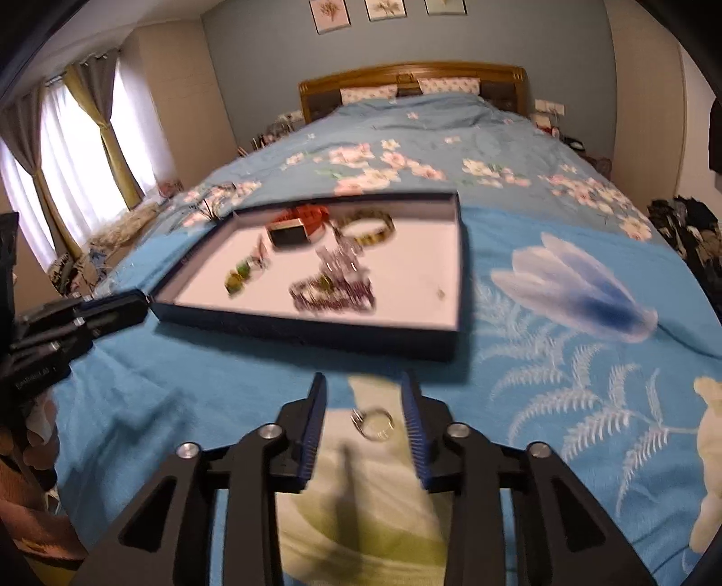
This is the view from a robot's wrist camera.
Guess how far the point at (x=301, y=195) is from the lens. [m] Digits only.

0.533

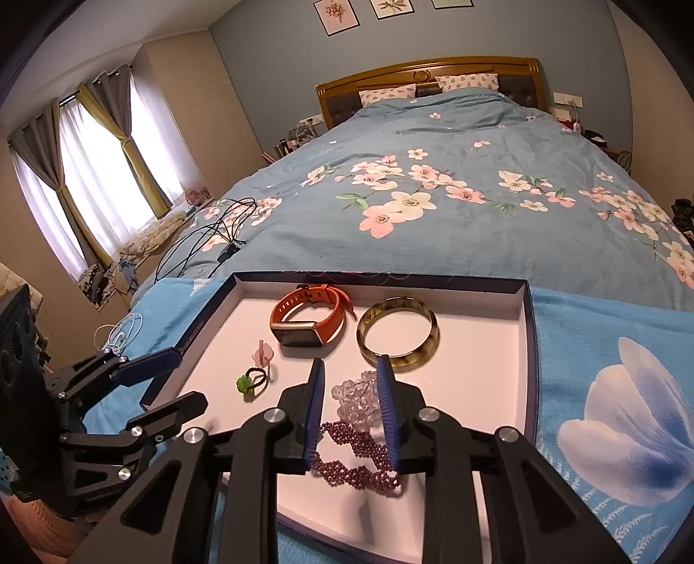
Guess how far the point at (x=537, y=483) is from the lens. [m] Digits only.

0.044

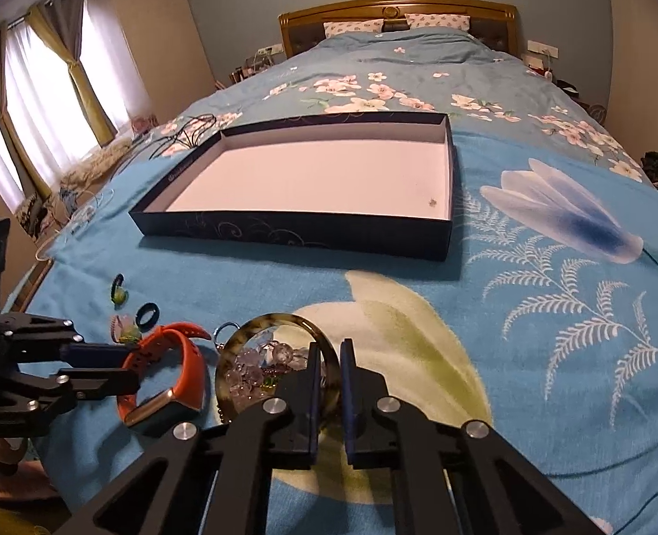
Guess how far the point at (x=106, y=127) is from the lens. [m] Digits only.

1.708

